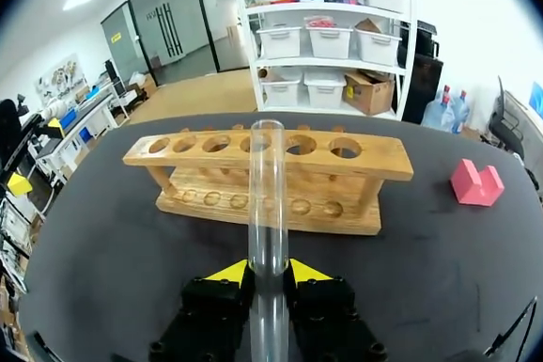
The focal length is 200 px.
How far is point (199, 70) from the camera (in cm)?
290.8
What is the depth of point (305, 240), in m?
0.173
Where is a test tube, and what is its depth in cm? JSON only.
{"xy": [270, 252], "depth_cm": 9.4}
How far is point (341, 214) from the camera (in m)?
0.168
